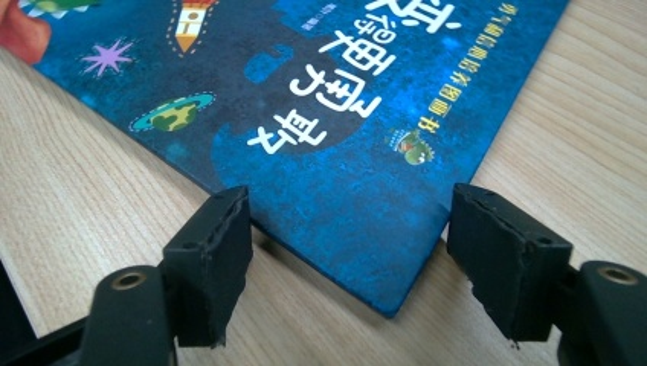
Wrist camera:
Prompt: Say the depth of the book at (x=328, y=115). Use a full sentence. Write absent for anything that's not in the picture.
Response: The book at (x=328, y=115) lies at roughly 11.5 cm from the camera.

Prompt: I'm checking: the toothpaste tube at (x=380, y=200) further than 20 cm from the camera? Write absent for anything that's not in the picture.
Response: absent

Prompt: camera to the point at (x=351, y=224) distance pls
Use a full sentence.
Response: The estimated depth of the point at (x=351, y=224) from the camera is 9.3 cm.

